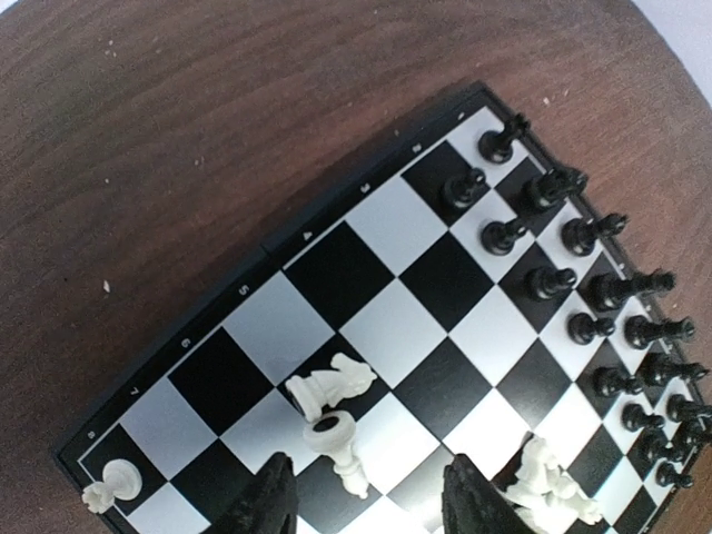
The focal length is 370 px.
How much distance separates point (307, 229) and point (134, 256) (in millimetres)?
84

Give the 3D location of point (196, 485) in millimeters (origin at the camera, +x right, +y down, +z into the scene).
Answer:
(-69, 84, 125)

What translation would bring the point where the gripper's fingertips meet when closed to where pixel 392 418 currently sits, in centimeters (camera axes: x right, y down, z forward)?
(0.9, 0.3, 4.8)

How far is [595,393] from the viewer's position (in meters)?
0.157

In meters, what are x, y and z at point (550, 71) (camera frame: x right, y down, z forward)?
(0.123, -0.138, 0.205)

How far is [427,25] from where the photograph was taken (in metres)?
0.195

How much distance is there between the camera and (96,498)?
94mm

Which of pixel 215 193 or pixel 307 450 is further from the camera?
pixel 215 193

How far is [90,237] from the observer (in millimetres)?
148

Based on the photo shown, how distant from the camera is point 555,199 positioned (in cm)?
15.7

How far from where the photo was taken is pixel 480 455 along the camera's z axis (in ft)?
0.472

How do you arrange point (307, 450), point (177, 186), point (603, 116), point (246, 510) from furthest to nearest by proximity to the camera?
point (603, 116), point (177, 186), point (307, 450), point (246, 510)

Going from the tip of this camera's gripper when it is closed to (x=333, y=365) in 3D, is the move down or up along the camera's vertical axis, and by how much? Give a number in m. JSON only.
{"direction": "up", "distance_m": 0.021}

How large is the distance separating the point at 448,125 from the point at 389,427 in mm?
138

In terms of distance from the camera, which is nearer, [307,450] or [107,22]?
[307,450]

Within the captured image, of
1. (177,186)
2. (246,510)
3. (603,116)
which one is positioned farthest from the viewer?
(603,116)

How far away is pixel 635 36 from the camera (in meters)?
0.239

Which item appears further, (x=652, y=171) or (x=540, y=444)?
(x=652, y=171)

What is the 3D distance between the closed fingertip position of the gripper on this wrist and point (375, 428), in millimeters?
47

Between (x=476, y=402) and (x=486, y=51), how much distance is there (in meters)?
0.203

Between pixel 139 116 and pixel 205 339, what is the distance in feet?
0.410

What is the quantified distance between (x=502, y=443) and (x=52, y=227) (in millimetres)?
241

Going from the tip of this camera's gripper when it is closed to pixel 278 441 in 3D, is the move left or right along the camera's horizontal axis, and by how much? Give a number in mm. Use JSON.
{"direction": "left", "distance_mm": 35}

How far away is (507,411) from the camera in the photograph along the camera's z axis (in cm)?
14.9

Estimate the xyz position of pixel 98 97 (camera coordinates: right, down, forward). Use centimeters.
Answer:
(-15.1, -10.2, 15.8)

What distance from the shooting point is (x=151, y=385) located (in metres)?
0.129

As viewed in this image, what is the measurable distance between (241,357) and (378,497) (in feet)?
0.260
